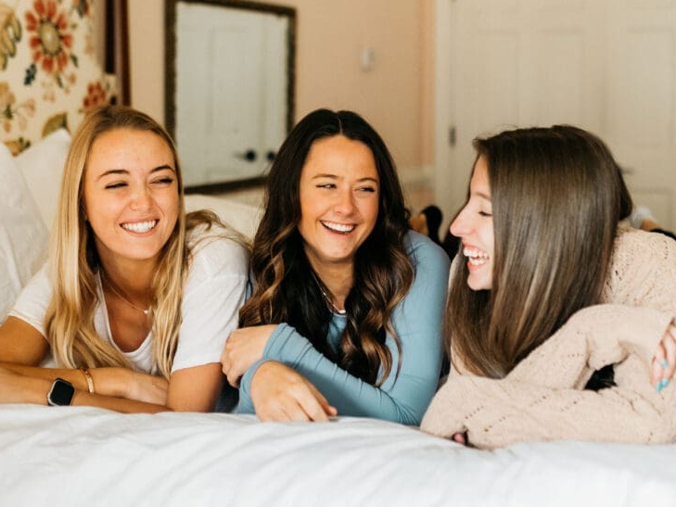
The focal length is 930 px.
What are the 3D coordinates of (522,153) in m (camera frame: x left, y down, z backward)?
(-0.30, -0.16, -1.49)

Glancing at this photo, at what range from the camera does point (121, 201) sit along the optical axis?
5.93ft

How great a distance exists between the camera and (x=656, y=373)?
4.45 feet

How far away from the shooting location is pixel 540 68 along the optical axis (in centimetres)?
461

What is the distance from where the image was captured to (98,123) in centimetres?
185

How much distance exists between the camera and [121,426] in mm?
1495

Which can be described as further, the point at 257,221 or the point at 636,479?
the point at 257,221

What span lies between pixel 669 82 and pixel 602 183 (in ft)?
10.9

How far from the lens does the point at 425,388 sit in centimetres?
171

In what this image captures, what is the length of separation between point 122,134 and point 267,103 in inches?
73.2

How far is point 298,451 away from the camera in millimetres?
1353

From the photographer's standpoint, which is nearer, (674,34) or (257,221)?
(257,221)

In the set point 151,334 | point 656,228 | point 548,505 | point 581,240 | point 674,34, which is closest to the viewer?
point 548,505

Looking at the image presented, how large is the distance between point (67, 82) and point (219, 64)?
84 centimetres

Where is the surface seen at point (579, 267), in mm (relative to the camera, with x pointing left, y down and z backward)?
(-384, 22, -1473)

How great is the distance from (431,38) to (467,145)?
63 centimetres

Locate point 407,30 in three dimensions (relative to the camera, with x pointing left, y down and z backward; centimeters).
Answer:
(-36, -115, -479)

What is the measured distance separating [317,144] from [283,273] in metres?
0.26

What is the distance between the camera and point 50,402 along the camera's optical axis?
5.50ft

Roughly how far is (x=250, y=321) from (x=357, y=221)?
29 centimetres

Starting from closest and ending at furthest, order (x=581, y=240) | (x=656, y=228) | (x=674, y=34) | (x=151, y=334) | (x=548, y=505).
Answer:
(x=548, y=505), (x=581, y=240), (x=151, y=334), (x=656, y=228), (x=674, y=34)

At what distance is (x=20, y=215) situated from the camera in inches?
81.2

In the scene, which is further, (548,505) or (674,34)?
(674,34)
